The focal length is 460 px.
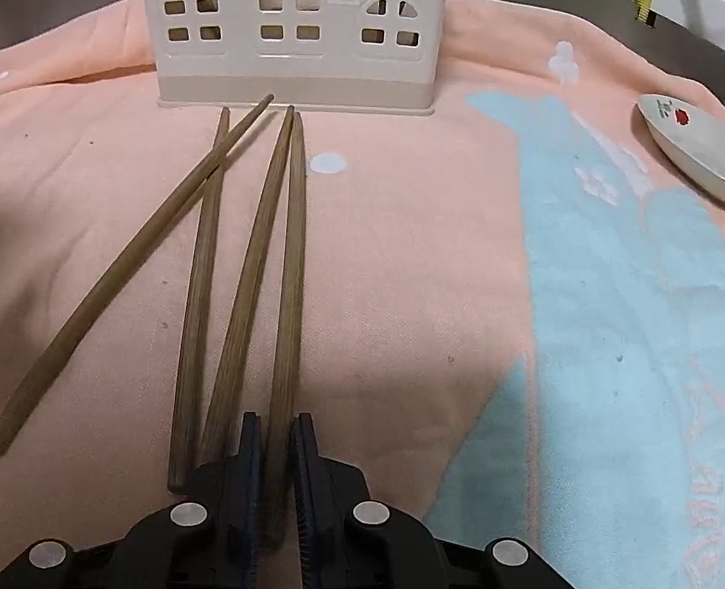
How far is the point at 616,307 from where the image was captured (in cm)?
18.2

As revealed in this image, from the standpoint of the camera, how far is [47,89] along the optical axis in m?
0.284

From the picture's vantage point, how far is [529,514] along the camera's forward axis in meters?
0.116

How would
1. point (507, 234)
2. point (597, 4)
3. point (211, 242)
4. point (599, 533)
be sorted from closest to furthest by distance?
1. point (599, 533)
2. point (211, 242)
3. point (507, 234)
4. point (597, 4)

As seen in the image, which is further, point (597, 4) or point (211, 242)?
point (597, 4)

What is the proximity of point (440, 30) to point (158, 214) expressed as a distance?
20.8 cm

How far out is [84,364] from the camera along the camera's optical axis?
13.0cm

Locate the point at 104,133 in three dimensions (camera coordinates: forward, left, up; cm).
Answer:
(24.1, 15.8, 10.6)

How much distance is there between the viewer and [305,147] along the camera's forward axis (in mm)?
241

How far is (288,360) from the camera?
0.141m

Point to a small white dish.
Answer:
[713, 158]

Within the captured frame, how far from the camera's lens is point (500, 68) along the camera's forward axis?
37.9 cm

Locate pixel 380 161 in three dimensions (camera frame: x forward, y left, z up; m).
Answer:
(0.238, -0.012, 0.071)

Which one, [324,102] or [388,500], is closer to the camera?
[388,500]

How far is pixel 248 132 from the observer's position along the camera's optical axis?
0.812 feet

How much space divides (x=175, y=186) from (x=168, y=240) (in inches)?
1.63

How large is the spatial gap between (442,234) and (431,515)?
12.3 cm

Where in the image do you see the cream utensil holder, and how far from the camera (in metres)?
(294, 3), 0.228 metres

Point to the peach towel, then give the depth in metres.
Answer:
(419, 256), 0.187 metres

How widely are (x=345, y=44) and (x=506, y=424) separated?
0.757 ft
